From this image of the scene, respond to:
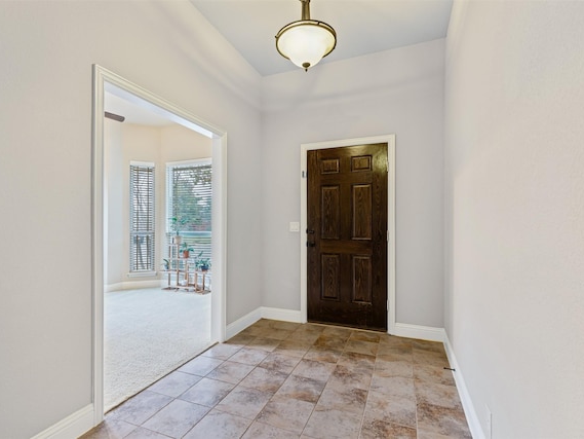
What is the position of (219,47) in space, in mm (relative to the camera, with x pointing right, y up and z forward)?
(-757, 1773, 3027)

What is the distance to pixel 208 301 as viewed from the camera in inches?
183

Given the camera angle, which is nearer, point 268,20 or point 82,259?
point 82,259

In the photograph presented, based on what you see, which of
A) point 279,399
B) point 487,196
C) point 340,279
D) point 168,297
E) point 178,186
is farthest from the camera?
point 178,186

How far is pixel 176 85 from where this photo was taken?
2.48 m

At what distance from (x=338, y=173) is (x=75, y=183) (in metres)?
2.61

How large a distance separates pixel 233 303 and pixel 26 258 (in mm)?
2096

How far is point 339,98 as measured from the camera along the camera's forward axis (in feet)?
11.7

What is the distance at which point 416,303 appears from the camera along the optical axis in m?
3.25

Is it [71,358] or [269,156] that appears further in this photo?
[269,156]

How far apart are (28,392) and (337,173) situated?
315cm

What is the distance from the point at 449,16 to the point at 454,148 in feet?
4.36

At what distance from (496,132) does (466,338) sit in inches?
55.8

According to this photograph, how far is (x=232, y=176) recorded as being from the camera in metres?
3.29

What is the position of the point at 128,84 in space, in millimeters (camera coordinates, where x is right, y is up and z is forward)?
(-1139, 937, 2022)

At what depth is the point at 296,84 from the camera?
3739 millimetres

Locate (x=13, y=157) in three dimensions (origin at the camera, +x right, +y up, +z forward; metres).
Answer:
(-1.37, 0.30, 1.42)

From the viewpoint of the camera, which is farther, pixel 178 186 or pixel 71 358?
pixel 178 186

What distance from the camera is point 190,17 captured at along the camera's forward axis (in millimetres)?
2626

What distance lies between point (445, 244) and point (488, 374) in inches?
66.1

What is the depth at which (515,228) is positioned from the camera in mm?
1177

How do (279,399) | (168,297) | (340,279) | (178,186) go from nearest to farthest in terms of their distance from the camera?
(279,399) < (340,279) < (168,297) < (178,186)

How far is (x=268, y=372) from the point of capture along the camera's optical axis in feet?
8.10
